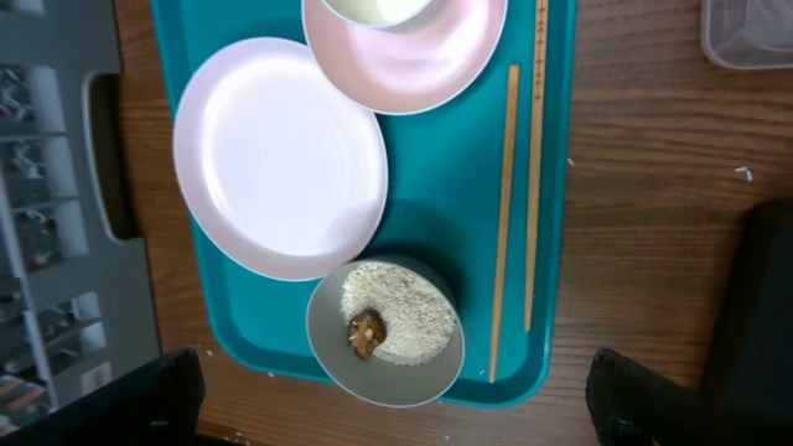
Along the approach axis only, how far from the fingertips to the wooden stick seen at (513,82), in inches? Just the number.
7.9

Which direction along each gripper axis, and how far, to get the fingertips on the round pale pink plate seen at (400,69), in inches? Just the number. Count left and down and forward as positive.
[-0.2, -2.0, 8.6]

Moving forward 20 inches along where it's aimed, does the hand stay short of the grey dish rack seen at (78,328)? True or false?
False

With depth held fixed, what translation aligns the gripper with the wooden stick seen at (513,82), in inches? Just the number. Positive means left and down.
[-3.0, -1.8]

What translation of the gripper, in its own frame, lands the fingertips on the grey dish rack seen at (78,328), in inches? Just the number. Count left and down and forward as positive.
[11.0, 6.3, 8.1]

